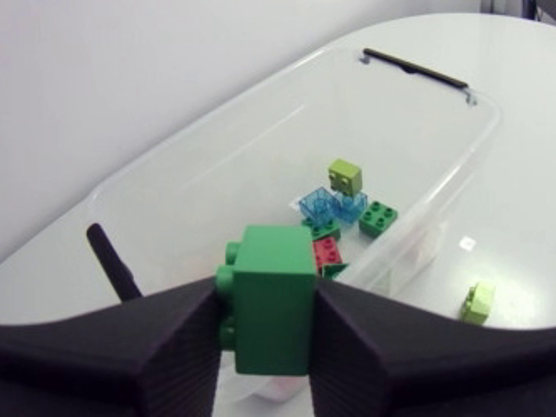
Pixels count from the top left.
How far are the green brick at [276, 297] and the point at [480, 289] from each other? Report lengths in centimeters. Just the number.
28.9
Which is closer to the camera if you compare the point at [278, 404] and the green brick at [276, 297]?
green brick at [276, 297]
Answer this for the image: the point at [506, 326] closer to the camera than the point at [306, 207]?
Yes
